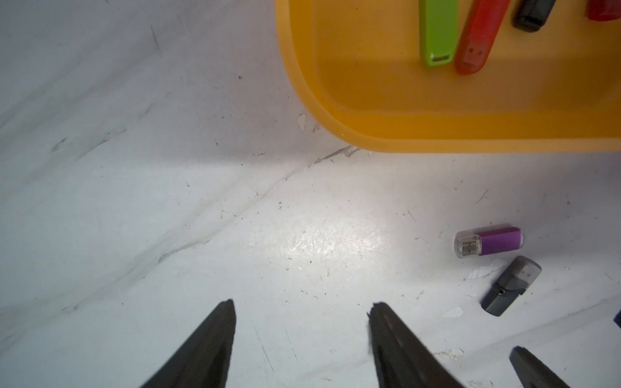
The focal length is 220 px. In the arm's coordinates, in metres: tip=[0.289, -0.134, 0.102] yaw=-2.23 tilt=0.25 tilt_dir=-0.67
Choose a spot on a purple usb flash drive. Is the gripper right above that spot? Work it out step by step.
Purple usb flash drive: pixel (501, 240)
Where the gripper would land: (306, 232)
Gap right in the picture ≈ 0.154 m
Gap up in the picture ≈ -0.003 m
Picture right, in the arm's axes = (cos(yaw), sin(yaw)) = (cos(-2.23), sin(-2.23)) = (-0.612, -0.790)
Picture up, in the arm's axes = (-sin(yaw), cos(yaw)) = (0.790, -0.612)
Move = gap right × picture right + gap up × picture up = 0.154 × (-0.612, -0.790) + (-0.003) × (0.790, -0.612) = (-0.097, -0.120) m
Goal = tip + move = (0.289, -0.134) + (-0.097, -0.120) = (0.192, -0.254) m
Length of the move = √((-0.097)² + (-0.120)²) = 0.154 m
Lined up (within 0.02 m)? 0.154 ≥ 0.02, so no
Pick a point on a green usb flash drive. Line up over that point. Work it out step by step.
Green usb flash drive: pixel (432, 45)
Where the gripper would land: (306, 232)
Gap right in the picture ≈ 0.078 m
Gap up in the picture ≈ 0.123 m
Picture right, in the arm's axes = (cos(yaw), sin(yaw)) = (cos(-2.23), sin(-2.23)) = (-0.612, -0.790)
Picture up, in the arm's axes = (-sin(yaw), cos(yaw)) = (0.790, -0.612)
Move = gap right × picture right + gap up × picture up = 0.078 × (-0.612, -0.790) + 0.123 × (0.790, -0.612) = (0.049, -0.137) m
Goal = tip + move = (0.289, -0.134) + (0.049, -0.137) = (0.338, -0.271) m
Length of the move = √(0.049² + (-0.137)²) = 0.145 m
Lined up before moving (within 0.02 m)? 0.145 ≥ 0.02, so no
